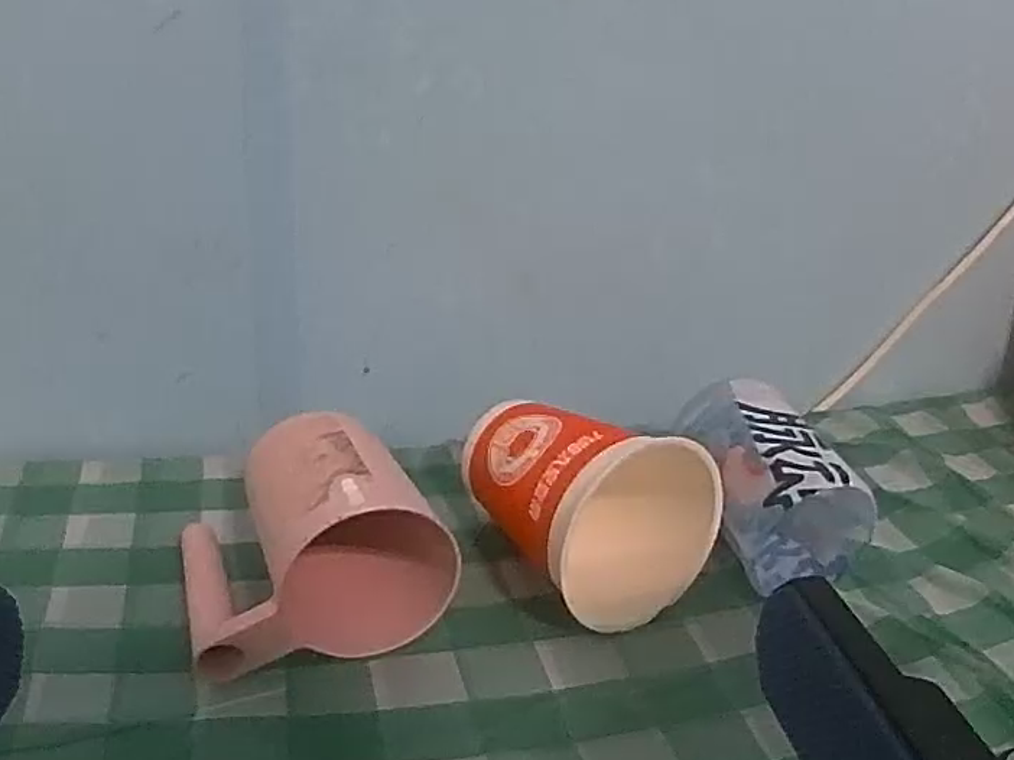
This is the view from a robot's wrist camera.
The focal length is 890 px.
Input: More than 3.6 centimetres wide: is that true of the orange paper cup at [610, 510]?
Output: Yep
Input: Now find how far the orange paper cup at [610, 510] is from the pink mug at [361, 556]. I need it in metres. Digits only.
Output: 0.106
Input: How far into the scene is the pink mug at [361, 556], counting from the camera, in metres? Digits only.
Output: 0.358
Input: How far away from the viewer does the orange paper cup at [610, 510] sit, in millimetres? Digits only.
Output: 358
